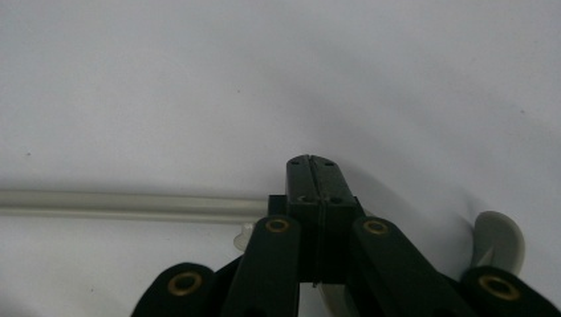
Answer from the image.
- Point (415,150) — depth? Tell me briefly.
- The camera is separated from point (415,150) by 5.3 in.
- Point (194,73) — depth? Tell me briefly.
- The camera is separated from point (194,73) by 5.7 in.
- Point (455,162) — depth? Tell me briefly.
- The camera is separated from point (455,162) by 5.2 in.
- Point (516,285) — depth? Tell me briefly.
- The camera is separated from point (516,285) by 2.2 in.
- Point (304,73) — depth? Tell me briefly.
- The camera is separated from point (304,73) by 5.7 in.
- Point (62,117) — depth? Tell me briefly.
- The camera is separated from point (62,117) by 5.4 in.
